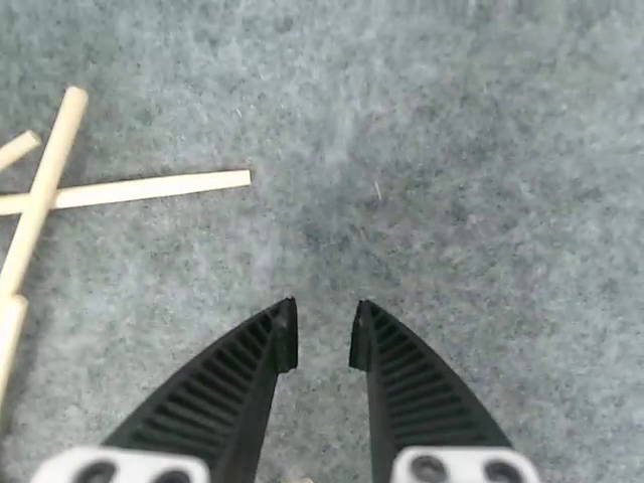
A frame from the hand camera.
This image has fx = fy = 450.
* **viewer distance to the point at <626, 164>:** 5.6 inches
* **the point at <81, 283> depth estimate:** 5.6 inches
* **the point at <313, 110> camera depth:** 5.5 inches
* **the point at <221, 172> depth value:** 5.5 inches
